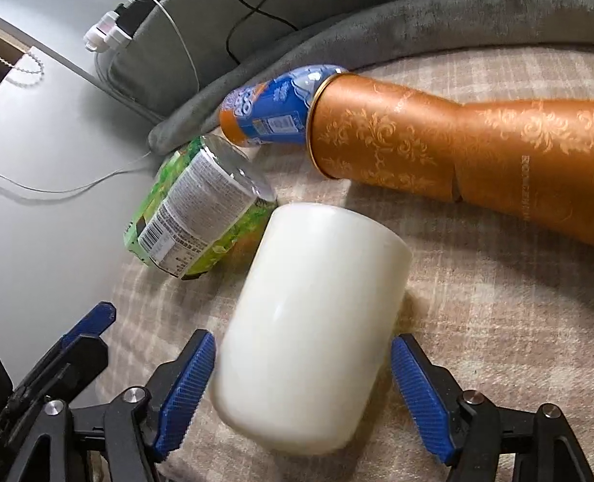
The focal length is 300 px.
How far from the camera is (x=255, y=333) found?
0.098m

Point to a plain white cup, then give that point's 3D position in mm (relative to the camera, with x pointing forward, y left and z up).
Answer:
(306, 329), at (93, -3, -28)

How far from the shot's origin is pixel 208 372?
101 millimetres

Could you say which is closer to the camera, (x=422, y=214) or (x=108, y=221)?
(x=422, y=214)

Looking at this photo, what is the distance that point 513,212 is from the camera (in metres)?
0.104

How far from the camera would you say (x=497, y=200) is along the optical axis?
0.348ft

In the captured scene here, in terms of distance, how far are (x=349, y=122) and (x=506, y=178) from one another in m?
0.081

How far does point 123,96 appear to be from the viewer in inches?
17.12

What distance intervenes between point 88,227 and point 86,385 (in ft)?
1.464

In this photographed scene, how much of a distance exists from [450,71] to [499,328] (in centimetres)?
19.7

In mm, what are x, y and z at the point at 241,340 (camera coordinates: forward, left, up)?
(100, 20, -35)

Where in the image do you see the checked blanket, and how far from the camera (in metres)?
(516, 341), 0.101 metres

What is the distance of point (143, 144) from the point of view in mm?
515

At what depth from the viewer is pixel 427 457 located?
3.95 inches

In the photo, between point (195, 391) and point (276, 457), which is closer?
point (195, 391)

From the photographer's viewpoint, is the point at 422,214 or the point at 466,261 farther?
the point at 422,214

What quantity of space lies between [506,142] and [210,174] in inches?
6.54

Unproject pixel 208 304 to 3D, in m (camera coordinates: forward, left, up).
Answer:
(0.241, 0.075, -0.053)

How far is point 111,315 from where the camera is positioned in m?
0.190
